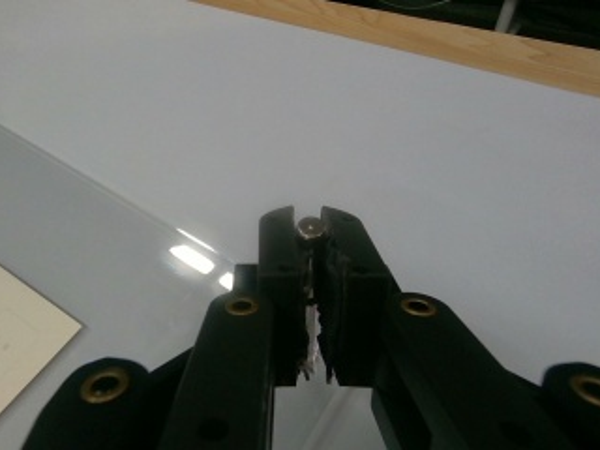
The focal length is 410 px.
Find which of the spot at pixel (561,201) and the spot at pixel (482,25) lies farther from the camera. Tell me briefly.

The spot at pixel (482,25) is the more distant one.

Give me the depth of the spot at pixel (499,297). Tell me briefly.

Approximately 15.4 cm.

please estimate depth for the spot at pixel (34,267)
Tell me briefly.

I'd estimate 16.5 cm.

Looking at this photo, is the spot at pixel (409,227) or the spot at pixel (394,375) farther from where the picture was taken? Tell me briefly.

The spot at pixel (409,227) is deeper.

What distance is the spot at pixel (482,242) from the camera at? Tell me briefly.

About 17.0 cm.

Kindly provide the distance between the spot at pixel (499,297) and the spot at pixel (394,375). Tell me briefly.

Straight line: 9.9 cm.

